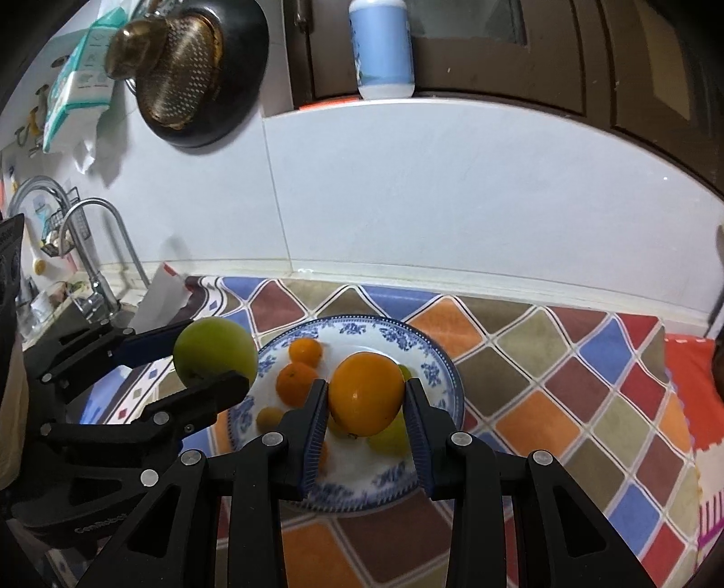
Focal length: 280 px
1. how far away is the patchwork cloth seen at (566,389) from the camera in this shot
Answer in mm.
230mm
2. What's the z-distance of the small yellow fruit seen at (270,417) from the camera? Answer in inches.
8.6in
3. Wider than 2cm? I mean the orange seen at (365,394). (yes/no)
Yes
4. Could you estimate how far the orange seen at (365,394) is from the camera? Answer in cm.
10.5cm
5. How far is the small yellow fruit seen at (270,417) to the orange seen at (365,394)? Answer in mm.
154mm
